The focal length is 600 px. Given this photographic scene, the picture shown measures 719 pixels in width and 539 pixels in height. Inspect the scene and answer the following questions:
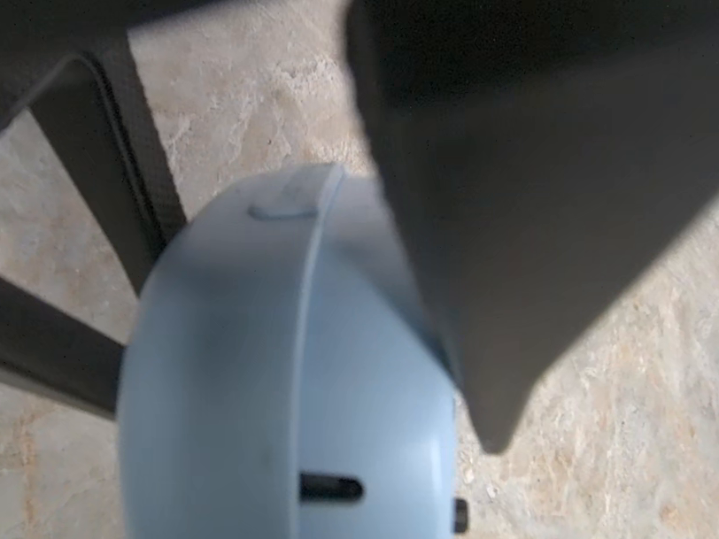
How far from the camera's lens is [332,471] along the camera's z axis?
2.73 inches

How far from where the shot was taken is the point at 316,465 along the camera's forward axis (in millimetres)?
69

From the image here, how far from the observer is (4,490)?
0.496 ft

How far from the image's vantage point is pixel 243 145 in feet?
0.73

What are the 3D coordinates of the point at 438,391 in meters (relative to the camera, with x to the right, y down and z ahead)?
(0.009, 0.014, 0.074)

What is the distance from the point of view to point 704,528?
15.65 inches

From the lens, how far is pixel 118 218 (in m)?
0.10

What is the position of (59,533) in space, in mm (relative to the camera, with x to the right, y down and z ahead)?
(-85, 70, 157)

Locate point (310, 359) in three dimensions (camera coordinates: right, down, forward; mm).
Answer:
(-6, 11, 73)

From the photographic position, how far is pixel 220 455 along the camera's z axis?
0.07m

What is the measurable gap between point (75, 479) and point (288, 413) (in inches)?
4.95

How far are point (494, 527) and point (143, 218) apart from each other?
9.19 inches

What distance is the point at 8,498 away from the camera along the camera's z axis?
0.496ft

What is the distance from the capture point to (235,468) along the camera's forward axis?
0.226 ft
